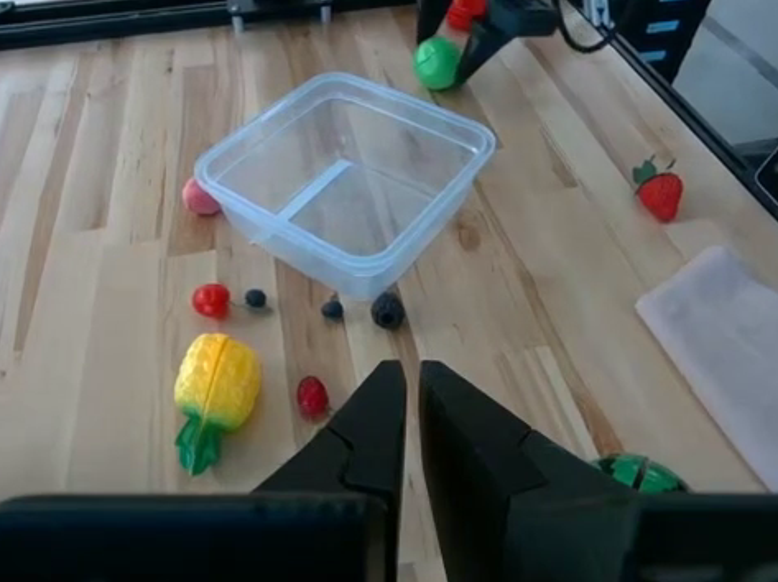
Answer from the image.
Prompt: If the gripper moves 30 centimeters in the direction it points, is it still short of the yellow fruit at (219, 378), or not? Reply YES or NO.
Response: NO

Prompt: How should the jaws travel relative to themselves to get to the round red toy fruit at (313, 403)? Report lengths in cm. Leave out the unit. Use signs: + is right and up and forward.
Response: -4.6, -11.8, 18.9

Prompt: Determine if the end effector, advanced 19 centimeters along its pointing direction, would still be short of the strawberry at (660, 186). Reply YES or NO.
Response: YES

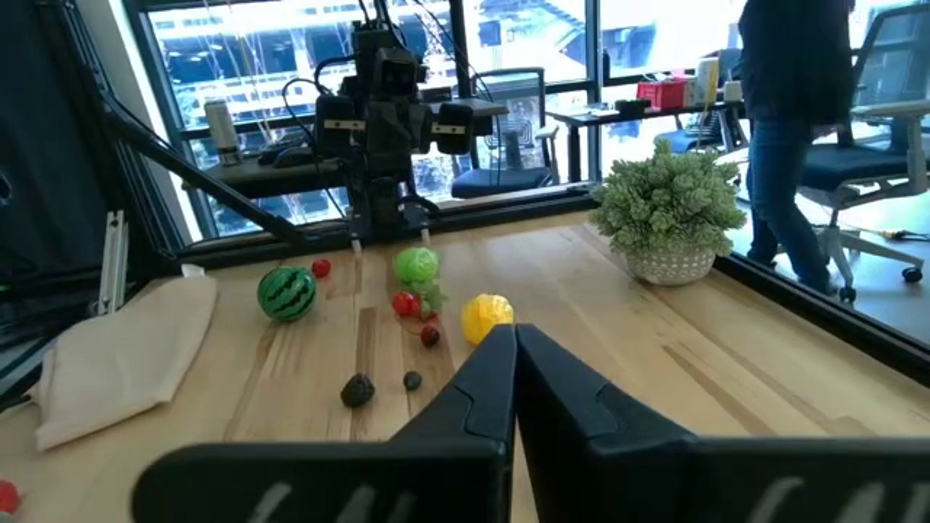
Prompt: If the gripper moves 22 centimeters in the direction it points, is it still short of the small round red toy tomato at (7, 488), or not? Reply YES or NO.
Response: NO

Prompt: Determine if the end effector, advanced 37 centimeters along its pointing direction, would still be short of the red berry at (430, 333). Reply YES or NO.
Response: NO

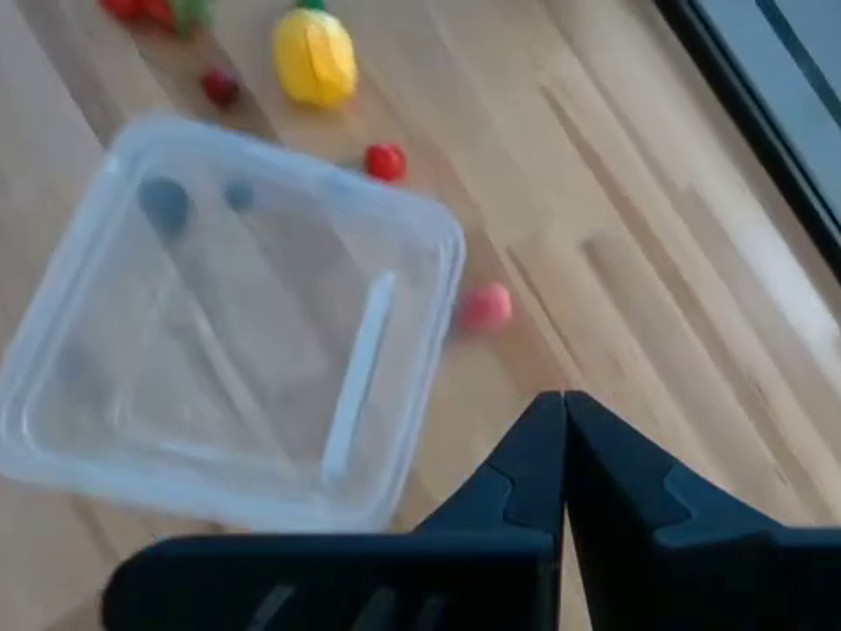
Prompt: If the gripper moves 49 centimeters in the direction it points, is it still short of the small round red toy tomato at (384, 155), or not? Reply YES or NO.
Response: NO

